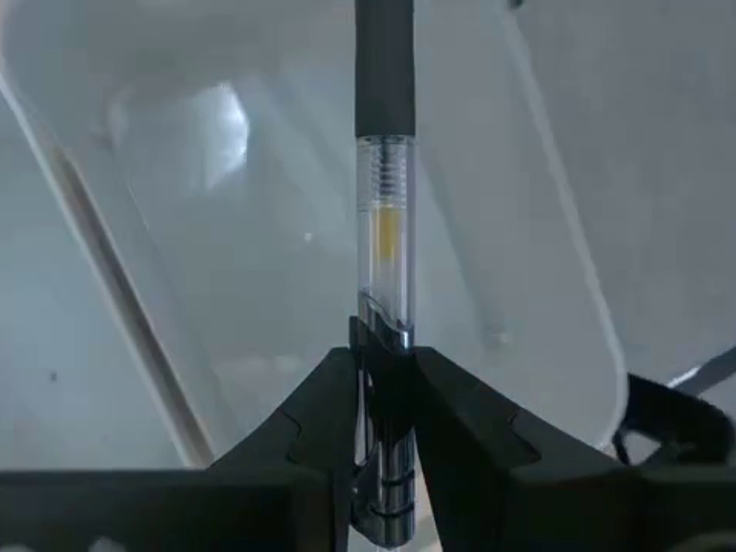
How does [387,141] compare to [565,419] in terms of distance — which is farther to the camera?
[565,419]

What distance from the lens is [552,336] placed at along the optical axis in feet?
0.641

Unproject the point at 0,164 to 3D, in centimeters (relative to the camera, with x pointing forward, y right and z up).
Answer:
(18.1, -14.1, 4.3)

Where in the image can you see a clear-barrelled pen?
(382, 230)

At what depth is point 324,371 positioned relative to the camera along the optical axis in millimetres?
91

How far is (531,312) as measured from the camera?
202mm

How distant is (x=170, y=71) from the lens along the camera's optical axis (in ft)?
0.642

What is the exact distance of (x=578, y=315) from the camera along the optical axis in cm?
17.8

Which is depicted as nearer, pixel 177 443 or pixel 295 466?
pixel 295 466

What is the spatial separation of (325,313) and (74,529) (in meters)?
0.187

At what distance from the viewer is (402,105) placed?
96 millimetres

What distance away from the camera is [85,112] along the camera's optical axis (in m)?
0.181

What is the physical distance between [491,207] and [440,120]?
0.041 meters

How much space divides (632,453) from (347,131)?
0.700 feet

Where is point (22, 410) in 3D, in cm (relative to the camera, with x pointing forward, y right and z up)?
(19.1, -14.0, -5.4)

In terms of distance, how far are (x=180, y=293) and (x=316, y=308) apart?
59 millimetres

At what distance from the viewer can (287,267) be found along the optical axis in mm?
216
